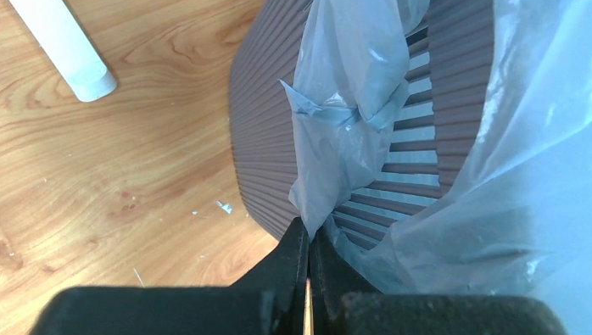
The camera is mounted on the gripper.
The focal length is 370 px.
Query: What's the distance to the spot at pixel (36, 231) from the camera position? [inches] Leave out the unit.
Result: 11.1
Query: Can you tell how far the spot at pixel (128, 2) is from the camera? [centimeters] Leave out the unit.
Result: 30.5
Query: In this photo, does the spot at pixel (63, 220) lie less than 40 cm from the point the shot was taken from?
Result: Yes
